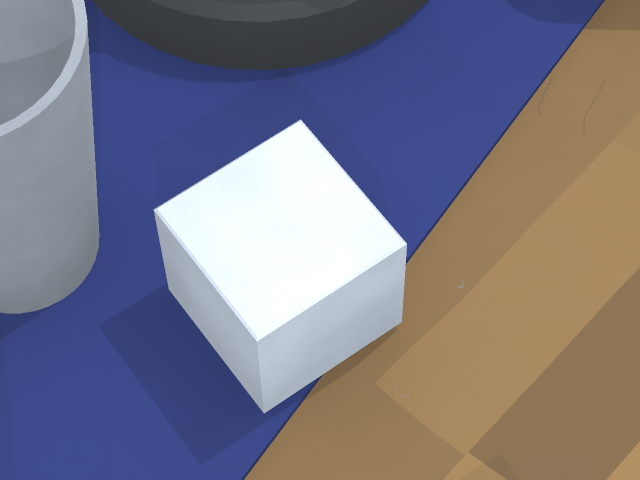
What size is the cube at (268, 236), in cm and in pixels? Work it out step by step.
Real size ≈ 7.1 cm
Edge pixels: (222, 167), (347, 356)
Size in the image = sqrt((347 - 222)^2 + (356 - 167)^2) = 227 px
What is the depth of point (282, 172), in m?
0.498
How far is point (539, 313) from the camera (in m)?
0.536
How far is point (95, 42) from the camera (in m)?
0.584
